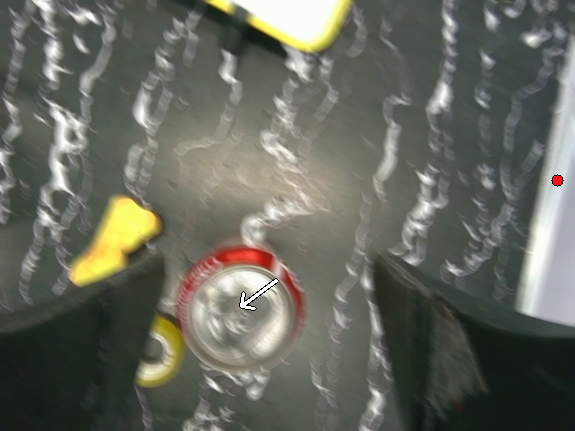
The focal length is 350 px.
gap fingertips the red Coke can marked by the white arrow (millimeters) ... 33
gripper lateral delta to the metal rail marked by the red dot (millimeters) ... right 254
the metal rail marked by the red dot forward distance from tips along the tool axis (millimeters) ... 141
